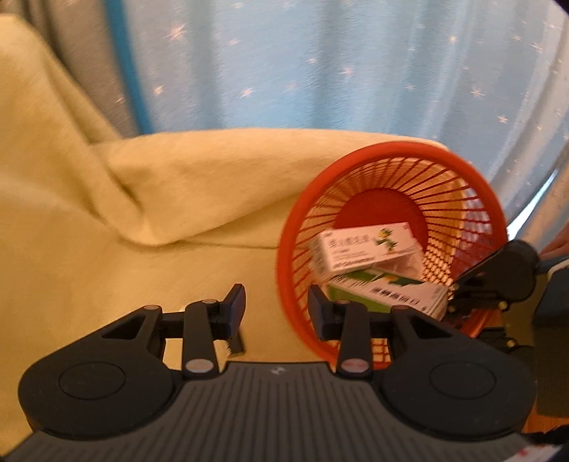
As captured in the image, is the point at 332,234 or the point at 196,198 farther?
the point at 196,198

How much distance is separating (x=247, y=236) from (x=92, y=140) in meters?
0.273

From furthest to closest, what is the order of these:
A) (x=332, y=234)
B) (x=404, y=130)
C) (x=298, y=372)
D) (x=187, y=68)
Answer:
(x=404, y=130) > (x=187, y=68) > (x=332, y=234) > (x=298, y=372)

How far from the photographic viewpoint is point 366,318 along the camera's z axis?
0.087 m

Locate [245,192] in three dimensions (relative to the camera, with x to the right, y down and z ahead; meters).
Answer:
(-0.044, -0.049, 0.314)

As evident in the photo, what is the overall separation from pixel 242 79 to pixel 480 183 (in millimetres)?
335

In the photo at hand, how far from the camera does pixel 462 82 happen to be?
363 millimetres

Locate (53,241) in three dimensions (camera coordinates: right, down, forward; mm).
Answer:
(-252, 9, 212)

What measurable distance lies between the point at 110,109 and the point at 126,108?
27 millimetres

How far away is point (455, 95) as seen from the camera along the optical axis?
0.389 m

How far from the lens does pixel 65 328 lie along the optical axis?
8.94 inches

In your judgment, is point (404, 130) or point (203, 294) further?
point (404, 130)

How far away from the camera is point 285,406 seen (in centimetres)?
5.0

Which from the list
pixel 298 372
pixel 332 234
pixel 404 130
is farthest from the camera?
pixel 404 130

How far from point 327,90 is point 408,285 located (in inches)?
12.40

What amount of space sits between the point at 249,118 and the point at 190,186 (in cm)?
16.5

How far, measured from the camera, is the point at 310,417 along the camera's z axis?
46 millimetres

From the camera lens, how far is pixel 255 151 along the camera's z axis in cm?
28.6

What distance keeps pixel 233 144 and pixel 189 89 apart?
152 mm

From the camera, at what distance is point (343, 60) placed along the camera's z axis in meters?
0.336

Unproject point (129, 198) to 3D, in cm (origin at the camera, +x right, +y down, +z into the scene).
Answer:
(-20.3, -4.6, 31.1)

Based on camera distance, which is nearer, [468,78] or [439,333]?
[439,333]

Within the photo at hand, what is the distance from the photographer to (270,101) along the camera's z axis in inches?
14.79
